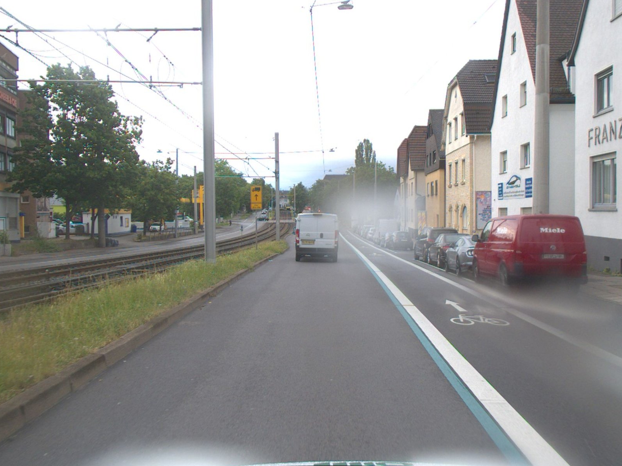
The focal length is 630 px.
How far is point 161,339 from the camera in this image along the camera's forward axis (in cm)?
873

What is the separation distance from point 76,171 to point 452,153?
31.0 meters

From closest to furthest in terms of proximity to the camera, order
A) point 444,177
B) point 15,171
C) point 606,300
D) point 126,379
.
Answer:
point 126,379
point 606,300
point 15,171
point 444,177

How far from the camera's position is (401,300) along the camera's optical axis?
13748 millimetres

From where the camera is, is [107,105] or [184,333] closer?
[184,333]

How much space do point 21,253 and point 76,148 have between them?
14.9m

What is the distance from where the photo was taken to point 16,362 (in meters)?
5.84

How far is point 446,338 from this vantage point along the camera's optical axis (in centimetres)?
902

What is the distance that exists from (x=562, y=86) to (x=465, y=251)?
11.3m

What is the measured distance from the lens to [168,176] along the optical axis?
249 feet

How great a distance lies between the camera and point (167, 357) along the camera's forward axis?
763 cm

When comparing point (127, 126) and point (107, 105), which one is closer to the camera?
point (107, 105)

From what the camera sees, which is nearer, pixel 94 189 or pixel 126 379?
pixel 126 379

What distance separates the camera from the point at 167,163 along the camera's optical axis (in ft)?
253

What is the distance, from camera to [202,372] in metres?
6.94

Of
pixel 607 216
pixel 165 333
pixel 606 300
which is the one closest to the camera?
pixel 165 333

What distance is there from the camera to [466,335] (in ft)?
30.3

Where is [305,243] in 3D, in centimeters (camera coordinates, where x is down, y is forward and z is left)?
(47, 2890, 23)

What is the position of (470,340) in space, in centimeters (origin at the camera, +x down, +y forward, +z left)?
(144, 879, -226)

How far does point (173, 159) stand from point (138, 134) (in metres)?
17.3

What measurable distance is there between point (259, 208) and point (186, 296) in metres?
22.2

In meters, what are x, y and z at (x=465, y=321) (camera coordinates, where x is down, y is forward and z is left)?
(1.44, 10.61, -2.62)

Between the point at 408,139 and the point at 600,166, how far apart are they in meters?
55.2
